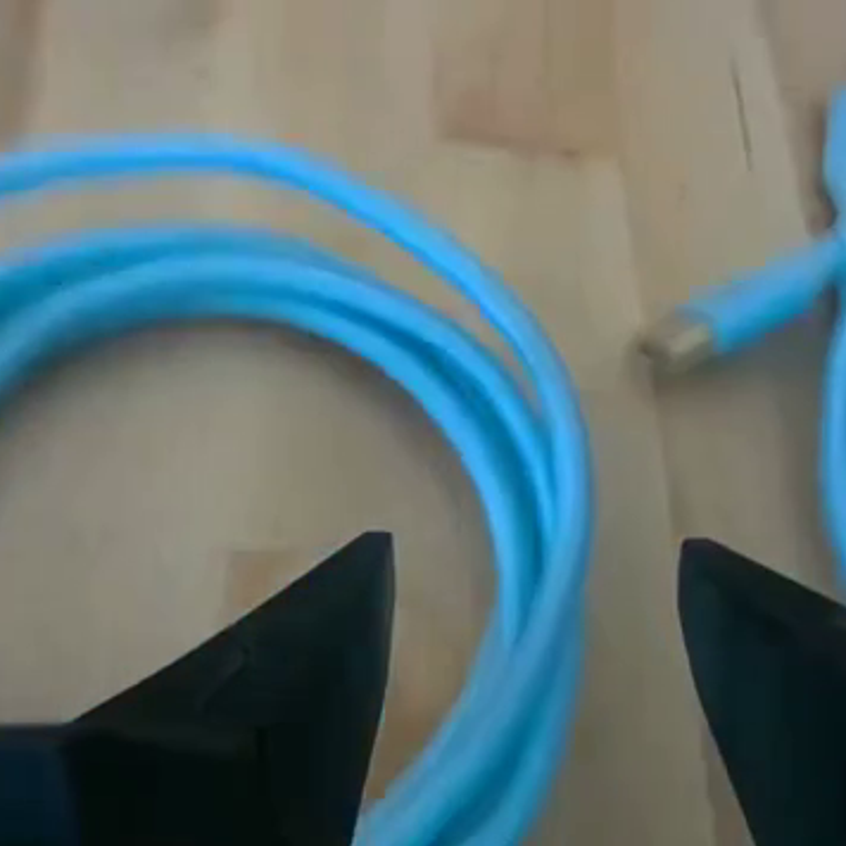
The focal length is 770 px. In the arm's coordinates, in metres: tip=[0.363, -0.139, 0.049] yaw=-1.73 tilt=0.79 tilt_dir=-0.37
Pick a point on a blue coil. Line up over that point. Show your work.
Blue coil: pixel (153, 379)
Where the gripper would land: (497, 605)
Gap right in the picture ≈ -0.065 m
Gap up in the picture ≈ 0.042 m
Picture right, in the arm's axes = (cos(yaw), sin(yaw)) = (cos(-1.73), sin(-1.73)) = (-0.159, -0.987)
Picture up, in the arm's axes = (-sin(yaw), cos(yaw)) = (0.987, -0.159)
Move = gap right × picture right + gap up × picture up = -0.065 × (-0.159, -0.987) + 0.042 × (0.987, -0.159) = (0.052, 0.057) m
New position = tip + move = (0.363, -0.139) + (0.052, 0.057) = (0.415, -0.082) m
Length of the move = √(0.052² + 0.057²) = 0.077 m
Lined up already (within 0.02 m)? 0.077 ≥ 0.02, so no
